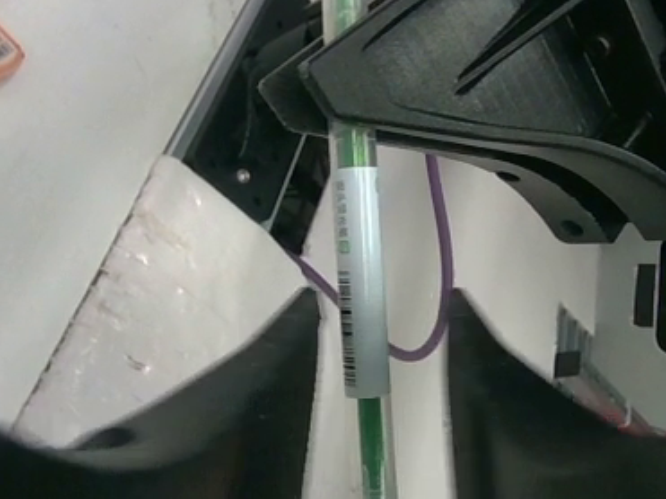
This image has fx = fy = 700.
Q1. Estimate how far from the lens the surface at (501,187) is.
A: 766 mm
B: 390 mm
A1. A

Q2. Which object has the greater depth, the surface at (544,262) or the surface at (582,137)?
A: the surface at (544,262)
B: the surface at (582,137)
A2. A

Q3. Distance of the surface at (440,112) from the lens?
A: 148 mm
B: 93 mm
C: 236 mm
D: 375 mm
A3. A

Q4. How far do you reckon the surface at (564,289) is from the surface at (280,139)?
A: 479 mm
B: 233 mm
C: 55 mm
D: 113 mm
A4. A

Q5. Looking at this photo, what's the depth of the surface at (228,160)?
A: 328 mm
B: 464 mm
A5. B

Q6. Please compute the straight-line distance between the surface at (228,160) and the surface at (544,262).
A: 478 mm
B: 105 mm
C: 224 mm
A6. A

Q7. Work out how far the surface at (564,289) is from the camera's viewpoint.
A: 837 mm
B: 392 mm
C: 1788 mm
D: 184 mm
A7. A

